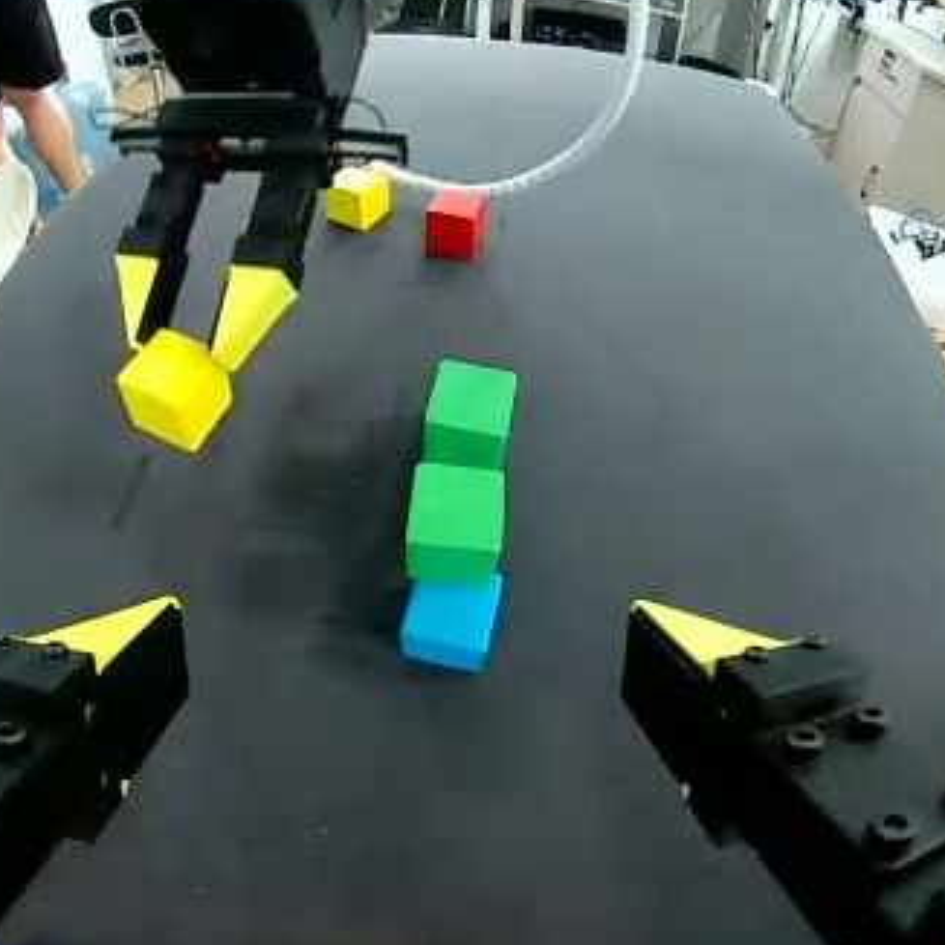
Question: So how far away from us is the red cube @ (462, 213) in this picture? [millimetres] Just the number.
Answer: 350

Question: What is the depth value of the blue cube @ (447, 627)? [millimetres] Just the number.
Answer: 197

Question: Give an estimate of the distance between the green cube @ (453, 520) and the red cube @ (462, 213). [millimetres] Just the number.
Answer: 215

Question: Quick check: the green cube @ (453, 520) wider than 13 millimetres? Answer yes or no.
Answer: yes

